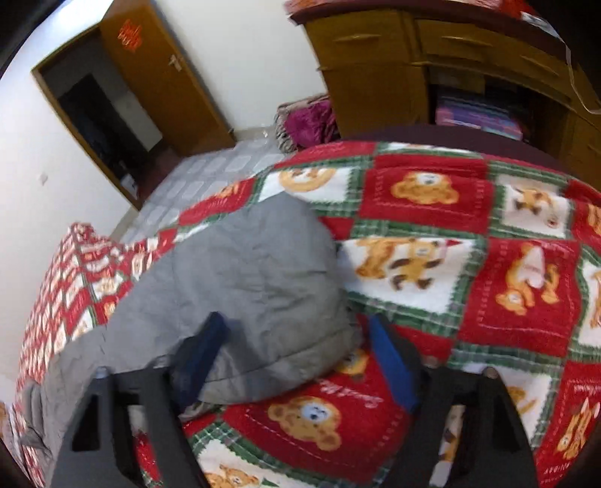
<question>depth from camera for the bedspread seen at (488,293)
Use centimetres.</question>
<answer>~11.0 centimetres.</answer>
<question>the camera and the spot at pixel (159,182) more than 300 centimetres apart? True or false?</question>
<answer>False.</answer>
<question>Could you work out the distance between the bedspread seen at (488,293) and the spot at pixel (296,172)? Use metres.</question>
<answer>~0.209 metres.</answer>
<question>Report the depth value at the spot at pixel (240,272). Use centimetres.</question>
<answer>~14.3 centimetres.</answer>
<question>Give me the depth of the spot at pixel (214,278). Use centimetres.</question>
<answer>~14.5 centimetres.</answer>
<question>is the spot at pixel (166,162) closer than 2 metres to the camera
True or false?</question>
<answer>False.</answer>
